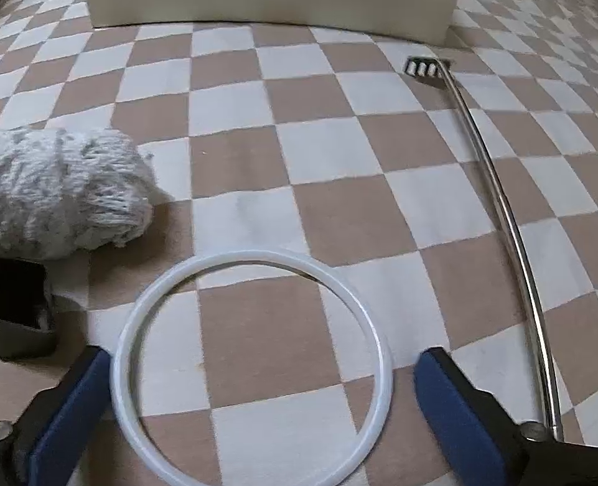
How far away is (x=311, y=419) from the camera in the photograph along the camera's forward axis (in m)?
0.10

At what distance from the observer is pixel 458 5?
28.9cm

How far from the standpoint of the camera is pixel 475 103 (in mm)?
193

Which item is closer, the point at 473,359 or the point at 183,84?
the point at 473,359

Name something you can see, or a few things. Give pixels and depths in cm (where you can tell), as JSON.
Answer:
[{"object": "white ring", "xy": [253, 378]}, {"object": "checkered bedspread", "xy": [325, 165], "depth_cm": 15.5}]

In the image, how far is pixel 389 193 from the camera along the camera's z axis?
0.15 m

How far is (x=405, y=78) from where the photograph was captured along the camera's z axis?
7.88 inches

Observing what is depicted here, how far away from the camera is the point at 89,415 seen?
0.08 meters

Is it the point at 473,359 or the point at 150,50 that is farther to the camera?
the point at 150,50

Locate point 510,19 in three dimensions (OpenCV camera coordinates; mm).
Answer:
(215, -219, 292)

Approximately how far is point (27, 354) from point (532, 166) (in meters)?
0.23

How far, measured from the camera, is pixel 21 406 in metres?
0.09

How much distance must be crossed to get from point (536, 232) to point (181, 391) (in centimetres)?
15.0

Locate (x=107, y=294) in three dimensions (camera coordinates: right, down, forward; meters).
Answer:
(-0.063, 0.017, 0.114)

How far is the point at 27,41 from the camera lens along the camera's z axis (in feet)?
0.71

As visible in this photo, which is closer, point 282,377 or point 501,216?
point 282,377

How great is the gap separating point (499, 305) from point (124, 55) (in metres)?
0.24

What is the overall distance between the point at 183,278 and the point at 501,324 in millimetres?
109
